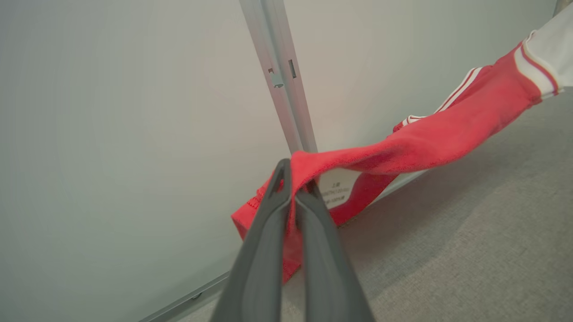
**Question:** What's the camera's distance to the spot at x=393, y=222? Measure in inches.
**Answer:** 10 inches

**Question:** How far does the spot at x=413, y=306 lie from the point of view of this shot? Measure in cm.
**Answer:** 16 centimetres

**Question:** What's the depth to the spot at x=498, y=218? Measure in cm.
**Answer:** 20 centimetres

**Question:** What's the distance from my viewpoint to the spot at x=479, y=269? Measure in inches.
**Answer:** 6 inches

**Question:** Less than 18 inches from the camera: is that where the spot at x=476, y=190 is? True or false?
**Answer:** true

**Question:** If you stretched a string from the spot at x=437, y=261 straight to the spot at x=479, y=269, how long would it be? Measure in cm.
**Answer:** 3 centimetres

